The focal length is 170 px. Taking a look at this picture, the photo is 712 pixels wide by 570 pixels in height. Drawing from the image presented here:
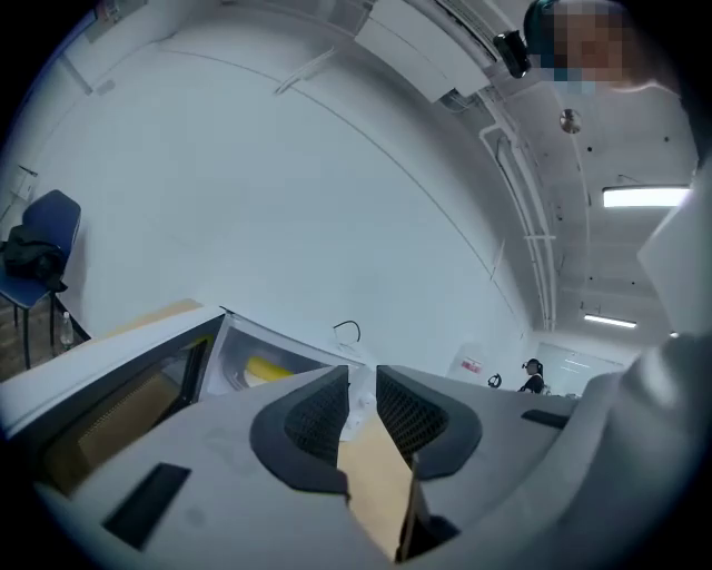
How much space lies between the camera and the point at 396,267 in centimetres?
106.2

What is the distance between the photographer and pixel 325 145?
31.16 inches

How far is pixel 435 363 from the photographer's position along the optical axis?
52.35 inches

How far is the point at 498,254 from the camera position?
1.679 meters

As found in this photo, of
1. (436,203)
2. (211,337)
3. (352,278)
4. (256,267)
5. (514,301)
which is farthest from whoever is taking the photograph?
(514,301)

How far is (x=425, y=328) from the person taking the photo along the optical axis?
1226 millimetres

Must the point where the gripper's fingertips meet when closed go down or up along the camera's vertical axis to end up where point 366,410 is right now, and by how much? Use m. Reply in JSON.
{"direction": "down", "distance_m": 0.256}

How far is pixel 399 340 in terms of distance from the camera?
1122 millimetres

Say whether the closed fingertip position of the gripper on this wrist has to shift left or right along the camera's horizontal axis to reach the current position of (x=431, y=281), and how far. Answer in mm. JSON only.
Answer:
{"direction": "right", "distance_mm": 541}

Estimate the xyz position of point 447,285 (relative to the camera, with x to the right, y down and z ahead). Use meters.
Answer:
(0.745, 0.016, 1.306)

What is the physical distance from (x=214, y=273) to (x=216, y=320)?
0.628m

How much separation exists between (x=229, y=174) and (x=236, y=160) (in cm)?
8.0

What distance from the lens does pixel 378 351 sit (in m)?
1.055

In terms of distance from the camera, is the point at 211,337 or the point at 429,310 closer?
the point at 211,337

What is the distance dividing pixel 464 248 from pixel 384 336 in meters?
1.101

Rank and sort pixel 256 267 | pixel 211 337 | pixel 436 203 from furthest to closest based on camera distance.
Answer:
pixel 436 203 > pixel 256 267 > pixel 211 337

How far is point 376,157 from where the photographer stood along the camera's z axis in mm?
937

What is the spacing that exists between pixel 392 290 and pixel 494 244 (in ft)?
5.346

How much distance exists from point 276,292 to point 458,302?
1.464 meters

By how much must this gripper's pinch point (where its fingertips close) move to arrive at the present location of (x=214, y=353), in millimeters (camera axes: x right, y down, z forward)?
(-276, 76, 132)

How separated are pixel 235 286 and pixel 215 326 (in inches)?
23.14

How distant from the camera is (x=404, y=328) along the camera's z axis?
1130 mm

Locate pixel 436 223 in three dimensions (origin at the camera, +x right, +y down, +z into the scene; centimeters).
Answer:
(61.1, -47.4, 120.5)

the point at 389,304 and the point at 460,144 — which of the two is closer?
the point at 389,304

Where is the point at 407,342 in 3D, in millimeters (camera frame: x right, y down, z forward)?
(357, 427, 1156)

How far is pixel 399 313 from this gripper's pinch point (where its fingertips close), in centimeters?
103.9

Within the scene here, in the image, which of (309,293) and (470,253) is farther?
(470,253)
